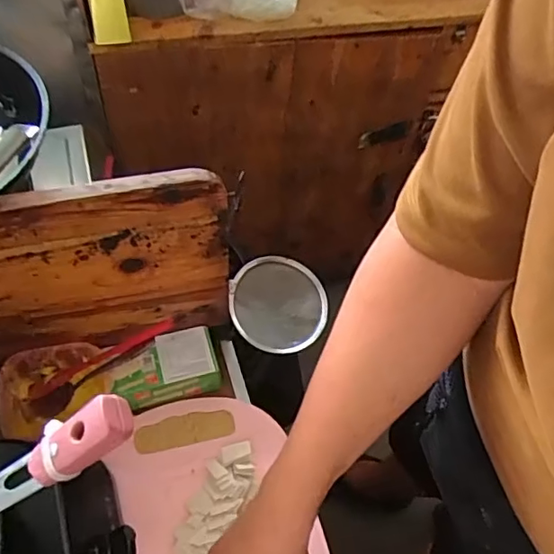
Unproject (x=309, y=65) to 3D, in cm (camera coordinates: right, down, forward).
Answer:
(5.7, -36.7, 96.5)

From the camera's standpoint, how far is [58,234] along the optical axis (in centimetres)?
43.0

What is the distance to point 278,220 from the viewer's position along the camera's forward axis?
124.6 cm

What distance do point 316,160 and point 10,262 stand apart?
80.8 cm

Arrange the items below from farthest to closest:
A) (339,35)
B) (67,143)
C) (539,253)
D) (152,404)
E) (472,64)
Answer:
(339,35) > (67,143) > (152,404) > (472,64) > (539,253)

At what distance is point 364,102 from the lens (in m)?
1.073

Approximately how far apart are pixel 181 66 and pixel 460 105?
72.3 cm

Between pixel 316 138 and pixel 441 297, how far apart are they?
0.790 metres

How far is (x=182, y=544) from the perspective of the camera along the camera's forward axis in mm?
493

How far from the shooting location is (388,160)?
1188mm

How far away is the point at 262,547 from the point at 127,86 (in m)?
0.788

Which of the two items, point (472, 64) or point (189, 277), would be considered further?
point (189, 277)

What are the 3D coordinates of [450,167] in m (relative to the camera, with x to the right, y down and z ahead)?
(0.099, -0.062, 0.314)

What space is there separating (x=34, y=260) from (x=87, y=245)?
0.044 meters

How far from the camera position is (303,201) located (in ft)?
4.036

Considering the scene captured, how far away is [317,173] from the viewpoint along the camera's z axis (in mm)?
1180

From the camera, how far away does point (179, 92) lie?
3.162 ft

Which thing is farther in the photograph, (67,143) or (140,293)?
(67,143)

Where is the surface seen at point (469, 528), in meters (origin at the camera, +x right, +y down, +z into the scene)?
(0.163, 0.214, 0.450)

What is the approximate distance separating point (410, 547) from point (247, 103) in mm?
945

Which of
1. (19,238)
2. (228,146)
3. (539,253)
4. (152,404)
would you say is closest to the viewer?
(539,253)

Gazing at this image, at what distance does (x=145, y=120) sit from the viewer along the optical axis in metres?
0.988
